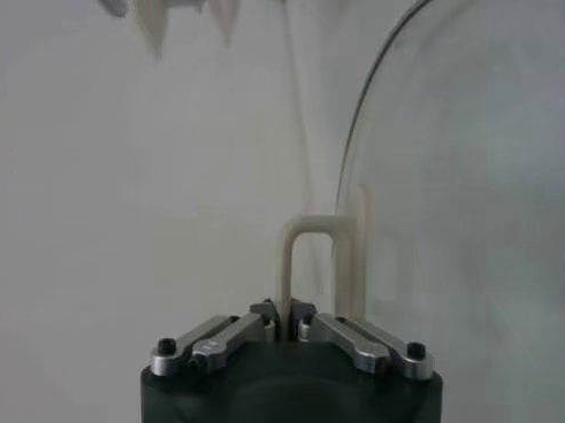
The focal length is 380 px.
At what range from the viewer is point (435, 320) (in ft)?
0.977

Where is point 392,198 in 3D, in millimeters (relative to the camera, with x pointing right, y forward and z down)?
(95, 333, -11)

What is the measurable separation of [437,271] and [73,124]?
1.783 feet

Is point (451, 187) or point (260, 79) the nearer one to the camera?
point (451, 187)

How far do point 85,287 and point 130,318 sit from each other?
0.083 meters

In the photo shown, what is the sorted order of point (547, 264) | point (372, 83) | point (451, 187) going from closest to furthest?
point (547, 264), point (451, 187), point (372, 83)

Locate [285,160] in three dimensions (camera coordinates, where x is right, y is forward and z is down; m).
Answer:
(0.005, 0.602, -0.081)

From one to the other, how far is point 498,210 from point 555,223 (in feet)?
0.115

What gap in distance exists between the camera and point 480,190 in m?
0.227

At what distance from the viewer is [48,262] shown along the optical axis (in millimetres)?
557

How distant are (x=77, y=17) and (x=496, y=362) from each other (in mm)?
672

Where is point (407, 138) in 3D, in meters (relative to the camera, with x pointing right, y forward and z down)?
(0.096, 0.294, -0.056)

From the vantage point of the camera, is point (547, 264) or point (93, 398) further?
point (93, 398)

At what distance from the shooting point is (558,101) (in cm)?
17.0

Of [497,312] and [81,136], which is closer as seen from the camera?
[497,312]

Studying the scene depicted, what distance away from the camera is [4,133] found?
0.546 meters

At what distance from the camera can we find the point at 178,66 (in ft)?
1.905

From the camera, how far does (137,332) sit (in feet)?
1.883

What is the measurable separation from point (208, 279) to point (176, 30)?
0.391 m

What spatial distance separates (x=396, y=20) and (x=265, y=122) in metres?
0.332

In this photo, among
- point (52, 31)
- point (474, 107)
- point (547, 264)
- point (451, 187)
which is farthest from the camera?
point (52, 31)

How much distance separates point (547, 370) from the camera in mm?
199

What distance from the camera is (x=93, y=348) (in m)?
0.566
